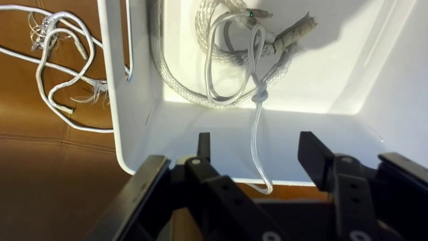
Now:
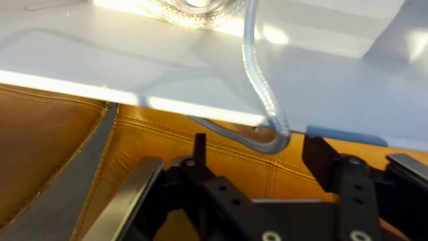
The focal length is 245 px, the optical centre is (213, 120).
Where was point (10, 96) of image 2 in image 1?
[113, 156]
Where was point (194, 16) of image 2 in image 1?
[223, 105]
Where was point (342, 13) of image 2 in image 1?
[310, 93]
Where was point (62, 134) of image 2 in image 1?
hidden
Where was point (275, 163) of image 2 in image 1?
hidden
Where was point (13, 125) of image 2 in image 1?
[123, 175]
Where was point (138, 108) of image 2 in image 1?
hidden
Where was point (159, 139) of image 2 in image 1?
hidden
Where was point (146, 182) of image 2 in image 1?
on the gripper
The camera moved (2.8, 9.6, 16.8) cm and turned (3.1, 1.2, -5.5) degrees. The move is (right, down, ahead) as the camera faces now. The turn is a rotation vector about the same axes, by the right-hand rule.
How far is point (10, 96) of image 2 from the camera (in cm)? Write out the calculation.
In image 1: (113, 156)
Lens distortion: small
Without the rotation = (113, 156) rotated by (-3.1, -1.2, 5.5) degrees = (102, 160)
Parallax in x = 102 − 10 = 92 px
Pixels from centre = 102 − 213 = -111 px
Depth = (focal length × move right − pixels from centre × move ahead) / parallax = (245 × 2.8 − (-111) × 16.8) / 92 = (686 − (-1864.8)) / 92 = 2550.8 / 92 = 27.7 cm
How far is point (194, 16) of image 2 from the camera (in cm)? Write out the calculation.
In image 1: (223, 105)
Lens distortion: small
Without the rotation = (223, 105) rotated by (-3.1, -1.2, 5.5) degrees = (219, 119)
Parallax in y = 119 − 16 = 103 px
Pixels from centre = 119 − 120 = -1 px
Depth = (focal length × move down − pixels from centre × move ahead) / parallax = (245 × 9.6 − (-1) × 16.8) / 103 = (2352 − (-16.8)) / 103 = 2368.8 / 103 = 23.0 cm
